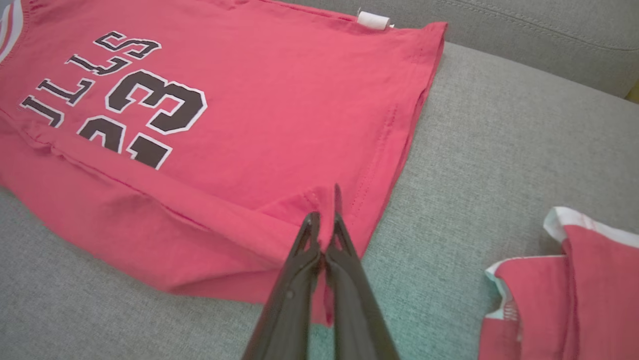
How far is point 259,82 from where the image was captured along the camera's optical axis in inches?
7.43

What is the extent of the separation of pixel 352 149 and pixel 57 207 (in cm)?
18.9

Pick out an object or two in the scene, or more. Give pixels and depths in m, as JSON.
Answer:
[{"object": "small white label", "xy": [373, 19], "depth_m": 0.213}]

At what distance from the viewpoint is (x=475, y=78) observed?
0.650 ft

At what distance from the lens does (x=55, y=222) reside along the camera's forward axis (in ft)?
0.47

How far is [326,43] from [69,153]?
20.7cm

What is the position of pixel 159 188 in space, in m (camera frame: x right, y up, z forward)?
(-0.091, 0.006, 0.139)

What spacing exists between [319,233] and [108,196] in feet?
0.44

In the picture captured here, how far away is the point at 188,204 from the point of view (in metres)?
0.13

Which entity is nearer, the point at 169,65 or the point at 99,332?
the point at 99,332

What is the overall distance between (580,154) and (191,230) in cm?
26.2

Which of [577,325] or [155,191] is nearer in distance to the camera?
[577,325]

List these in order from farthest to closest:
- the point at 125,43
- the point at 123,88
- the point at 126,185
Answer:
the point at 125,43 > the point at 123,88 > the point at 126,185

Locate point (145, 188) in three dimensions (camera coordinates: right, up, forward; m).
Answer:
(-0.100, 0.006, 0.138)

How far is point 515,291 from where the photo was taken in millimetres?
111

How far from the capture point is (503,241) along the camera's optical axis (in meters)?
0.14

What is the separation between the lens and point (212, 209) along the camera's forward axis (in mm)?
130

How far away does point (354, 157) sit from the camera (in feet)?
0.52
